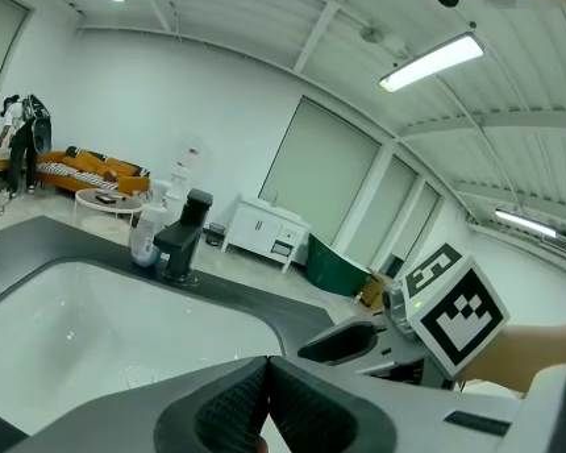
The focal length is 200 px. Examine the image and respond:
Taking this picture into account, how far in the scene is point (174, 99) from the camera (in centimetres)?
260.1

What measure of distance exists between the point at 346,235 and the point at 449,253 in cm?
369.7

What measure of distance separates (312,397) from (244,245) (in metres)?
2.784

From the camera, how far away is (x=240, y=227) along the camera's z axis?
2.703 meters

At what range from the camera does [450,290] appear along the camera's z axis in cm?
11.1

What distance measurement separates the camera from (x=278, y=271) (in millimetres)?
2948

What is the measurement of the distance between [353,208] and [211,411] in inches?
152.54

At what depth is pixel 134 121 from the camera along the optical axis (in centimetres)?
252.1

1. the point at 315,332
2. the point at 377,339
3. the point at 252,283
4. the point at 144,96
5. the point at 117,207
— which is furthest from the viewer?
the point at 144,96

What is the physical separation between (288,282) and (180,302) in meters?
2.532

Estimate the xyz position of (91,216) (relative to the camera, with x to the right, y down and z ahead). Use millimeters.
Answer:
(-1827, -174, 1451)

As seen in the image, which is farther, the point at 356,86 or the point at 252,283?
the point at 356,86

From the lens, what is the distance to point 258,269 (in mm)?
2719

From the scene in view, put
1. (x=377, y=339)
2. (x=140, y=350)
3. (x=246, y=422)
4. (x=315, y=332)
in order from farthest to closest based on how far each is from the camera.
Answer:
1. (x=315, y=332)
2. (x=140, y=350)
3. (x=377, y=339)
4. (x=246, y=422)

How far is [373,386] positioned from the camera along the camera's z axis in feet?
0.194

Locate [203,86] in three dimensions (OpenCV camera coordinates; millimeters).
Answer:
(-1149, -2184, 2663)

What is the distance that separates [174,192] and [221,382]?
9.771 feet

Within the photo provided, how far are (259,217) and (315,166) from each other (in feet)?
4.628

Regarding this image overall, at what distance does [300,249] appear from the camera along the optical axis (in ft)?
10.979

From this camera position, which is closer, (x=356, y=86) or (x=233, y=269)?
(x=233, y=269)

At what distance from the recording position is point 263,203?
2883 millimetres

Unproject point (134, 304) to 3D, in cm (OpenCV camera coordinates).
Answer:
(-28.1, 14.0, 29.8)

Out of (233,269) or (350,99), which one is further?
(350,99)
